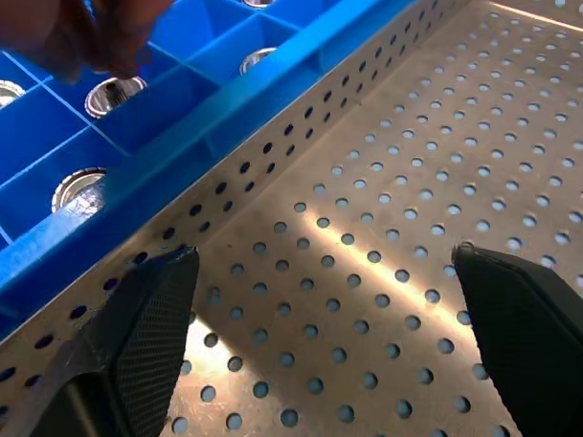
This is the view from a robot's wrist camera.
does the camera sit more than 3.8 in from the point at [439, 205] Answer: yes
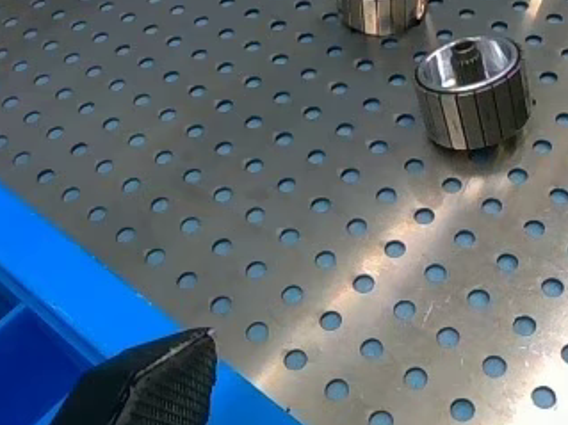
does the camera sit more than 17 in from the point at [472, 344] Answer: no
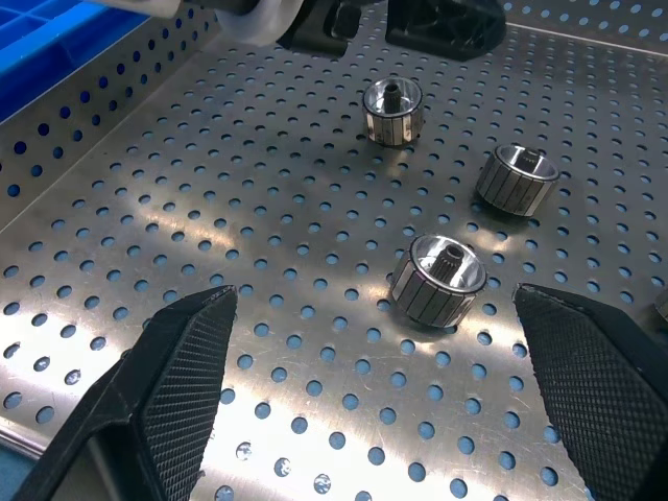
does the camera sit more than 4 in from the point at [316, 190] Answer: yes
